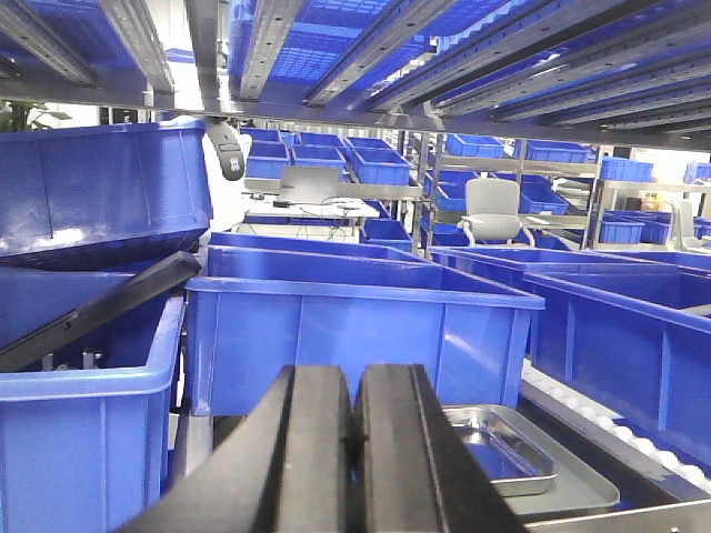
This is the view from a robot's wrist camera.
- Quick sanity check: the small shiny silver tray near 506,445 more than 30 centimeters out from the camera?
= yes
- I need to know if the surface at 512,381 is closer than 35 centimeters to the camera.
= no
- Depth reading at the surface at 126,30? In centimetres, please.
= 67
